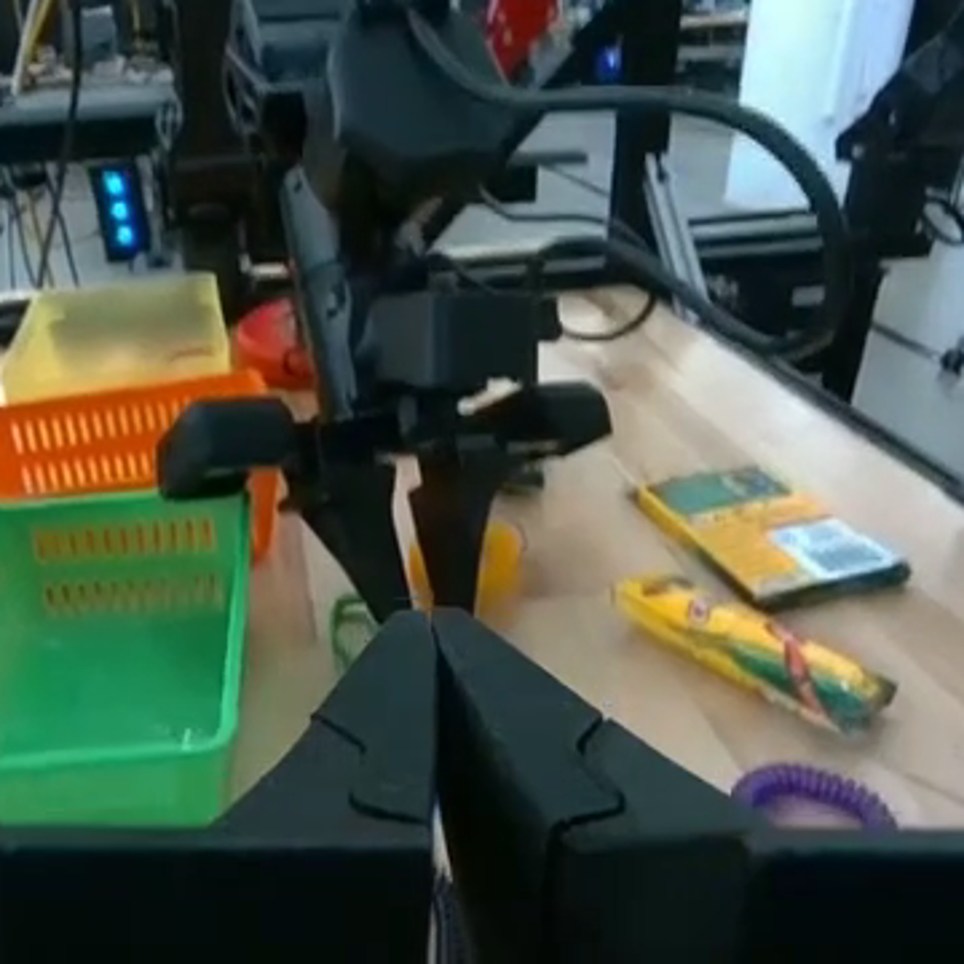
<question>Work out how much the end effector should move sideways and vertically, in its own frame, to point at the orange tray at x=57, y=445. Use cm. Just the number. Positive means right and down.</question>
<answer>-16.8, 7.9</answer>
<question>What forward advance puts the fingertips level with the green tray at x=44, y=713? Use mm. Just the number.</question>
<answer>184</answer>
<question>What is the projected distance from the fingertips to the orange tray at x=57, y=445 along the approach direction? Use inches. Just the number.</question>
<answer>13.5</answer>
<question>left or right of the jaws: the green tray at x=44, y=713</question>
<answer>left</answer>
